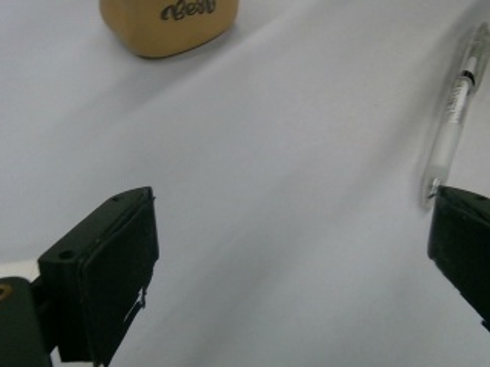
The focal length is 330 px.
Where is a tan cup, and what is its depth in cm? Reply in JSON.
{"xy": [161, 26], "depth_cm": 18.5}
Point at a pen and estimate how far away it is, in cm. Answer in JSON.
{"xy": [466, 86], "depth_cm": 19.7}
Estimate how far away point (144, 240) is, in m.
0.084
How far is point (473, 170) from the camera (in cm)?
18.3
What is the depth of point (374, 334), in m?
0.148
